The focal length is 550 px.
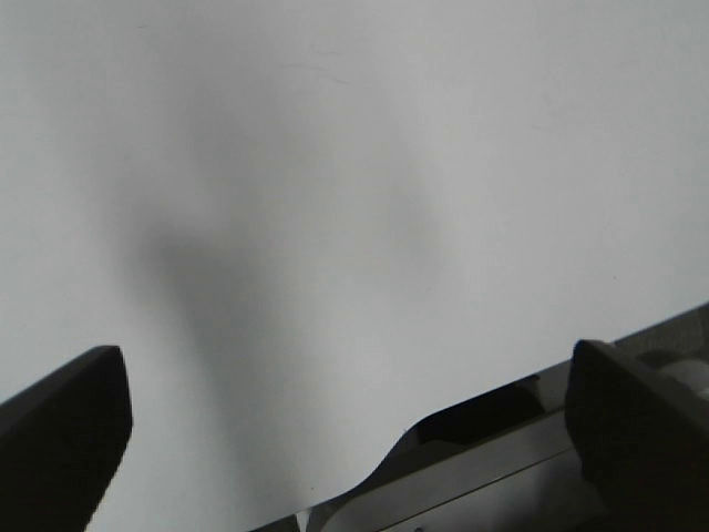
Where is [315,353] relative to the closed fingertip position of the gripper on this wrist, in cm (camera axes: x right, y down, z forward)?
(-1.9, 2.5, 15.9)

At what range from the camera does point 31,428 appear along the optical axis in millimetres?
86

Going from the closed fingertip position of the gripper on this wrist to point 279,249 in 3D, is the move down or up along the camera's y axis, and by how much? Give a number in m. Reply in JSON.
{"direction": "up", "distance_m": 0.028}

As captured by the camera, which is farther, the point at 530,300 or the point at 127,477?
the point at 530,300

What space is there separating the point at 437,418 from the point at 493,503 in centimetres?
5.9

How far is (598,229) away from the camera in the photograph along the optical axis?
0.313 metres

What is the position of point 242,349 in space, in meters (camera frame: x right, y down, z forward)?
(-0.055, 0.053, 0.271)

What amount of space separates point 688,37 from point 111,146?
319 mm

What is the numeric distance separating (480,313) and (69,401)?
0.773 feet

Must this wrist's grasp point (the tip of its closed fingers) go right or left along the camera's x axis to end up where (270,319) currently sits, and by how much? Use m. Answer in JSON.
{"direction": "left", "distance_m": 0.041}

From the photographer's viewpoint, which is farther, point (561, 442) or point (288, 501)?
point (561, 442)

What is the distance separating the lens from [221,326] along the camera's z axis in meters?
0.268

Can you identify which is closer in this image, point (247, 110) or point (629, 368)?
point (629, 368)

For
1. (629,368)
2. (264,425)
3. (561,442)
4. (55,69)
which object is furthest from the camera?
(561,442)

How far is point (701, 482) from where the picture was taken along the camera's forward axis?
0.081 m

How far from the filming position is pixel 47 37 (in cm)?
24.2

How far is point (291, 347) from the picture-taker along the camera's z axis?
0.908 feet

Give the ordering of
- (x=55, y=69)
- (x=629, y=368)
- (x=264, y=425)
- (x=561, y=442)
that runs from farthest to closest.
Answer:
(x=561, y=442) > (x=264, y=425) > (x=55, y=69) > (x=629, y=368)

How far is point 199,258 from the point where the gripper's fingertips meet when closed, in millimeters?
162

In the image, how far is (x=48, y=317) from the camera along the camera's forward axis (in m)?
0.250

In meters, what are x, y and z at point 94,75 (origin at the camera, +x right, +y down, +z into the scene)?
(-0.116, -0.074, 0.247)

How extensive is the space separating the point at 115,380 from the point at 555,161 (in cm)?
26.0

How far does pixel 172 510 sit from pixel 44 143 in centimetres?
18.2

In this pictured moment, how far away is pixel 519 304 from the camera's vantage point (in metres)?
0.304

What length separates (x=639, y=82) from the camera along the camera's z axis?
0.312m

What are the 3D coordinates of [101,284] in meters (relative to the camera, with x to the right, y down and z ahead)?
(-0.116, 0.020, 0.254)

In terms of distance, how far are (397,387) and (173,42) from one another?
0.667 ft
